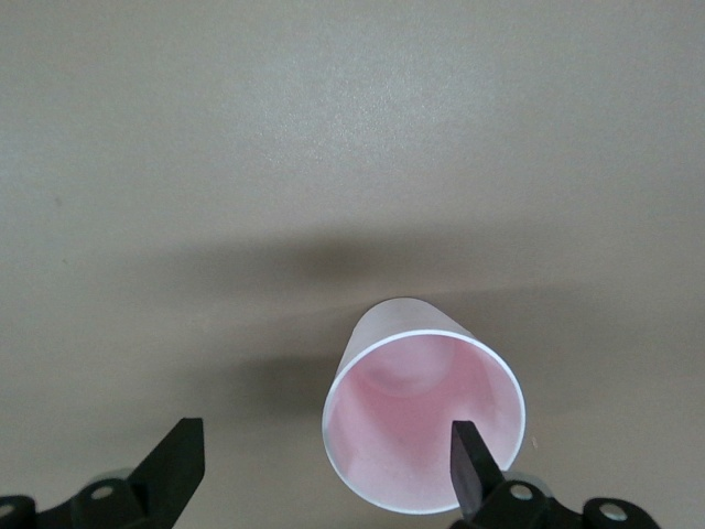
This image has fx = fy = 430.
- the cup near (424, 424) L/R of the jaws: Right.
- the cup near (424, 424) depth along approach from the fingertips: 4.5 cm.
